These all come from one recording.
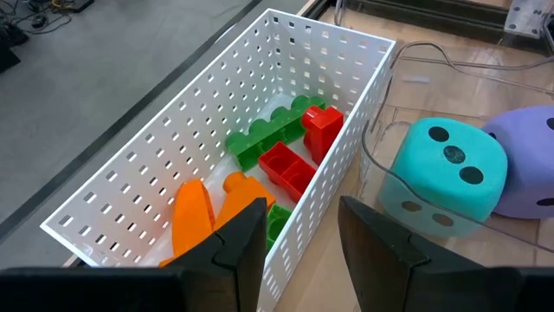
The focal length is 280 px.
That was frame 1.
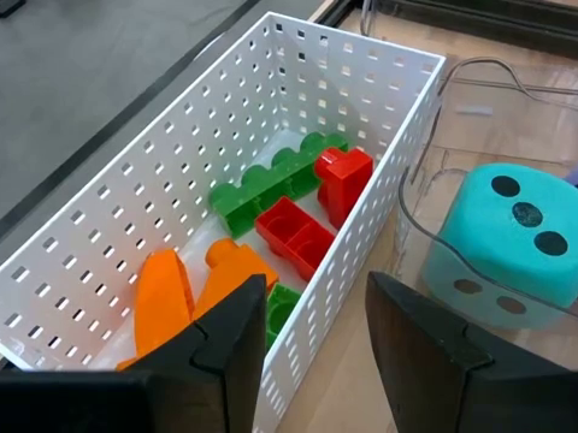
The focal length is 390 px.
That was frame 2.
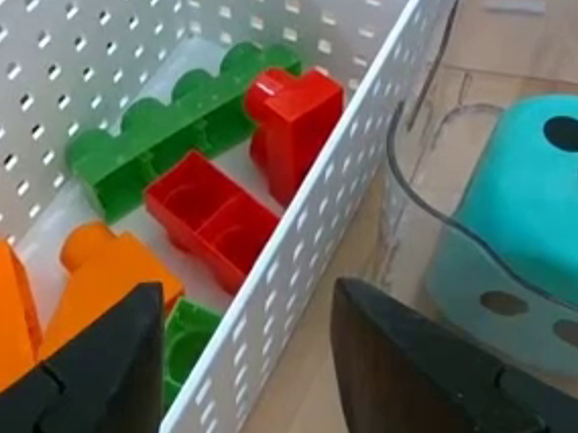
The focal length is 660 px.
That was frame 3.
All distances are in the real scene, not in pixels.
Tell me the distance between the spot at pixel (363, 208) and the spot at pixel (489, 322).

Best guess: 8.4cm.

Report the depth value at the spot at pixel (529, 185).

Around 24.7cm.

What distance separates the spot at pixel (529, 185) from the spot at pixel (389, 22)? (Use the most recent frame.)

Somewhere around 11.5cm.

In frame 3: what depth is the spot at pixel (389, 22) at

About 32.0cm.

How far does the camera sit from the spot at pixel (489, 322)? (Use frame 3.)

Somewhere near 28.0cm.

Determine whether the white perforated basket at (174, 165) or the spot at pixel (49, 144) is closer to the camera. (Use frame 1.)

The white perforated basket at (174, 165), it seems.

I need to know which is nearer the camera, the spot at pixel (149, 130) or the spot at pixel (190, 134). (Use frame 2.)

The spot at pixel (149, 130) is the nearer one.

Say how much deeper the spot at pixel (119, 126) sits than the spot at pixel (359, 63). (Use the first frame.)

125.6cm, approximately.

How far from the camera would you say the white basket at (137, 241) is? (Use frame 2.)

That's 26.8cm.

